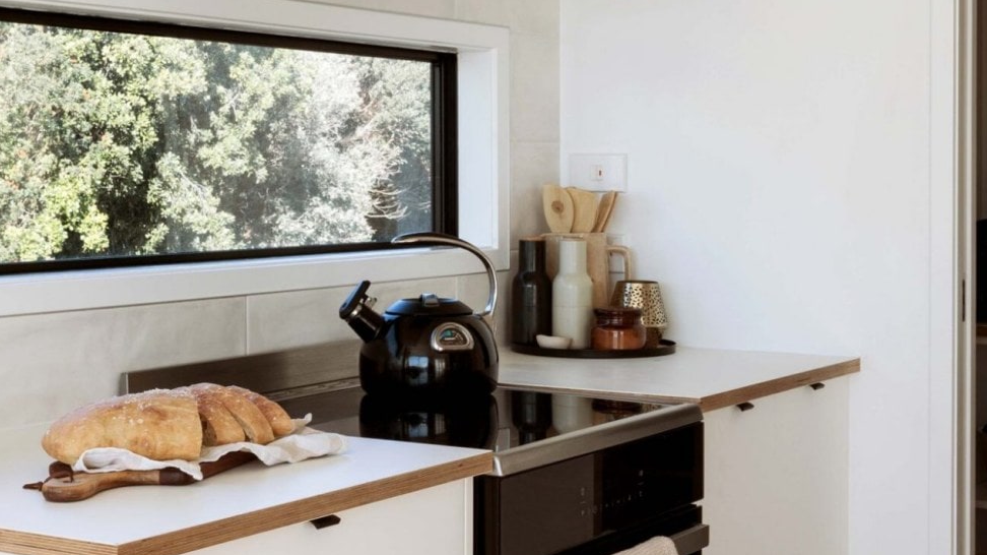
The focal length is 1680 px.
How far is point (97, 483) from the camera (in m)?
1.768
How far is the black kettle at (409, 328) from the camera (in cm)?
242.6
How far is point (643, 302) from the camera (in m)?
3.197
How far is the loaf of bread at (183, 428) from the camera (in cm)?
187.3
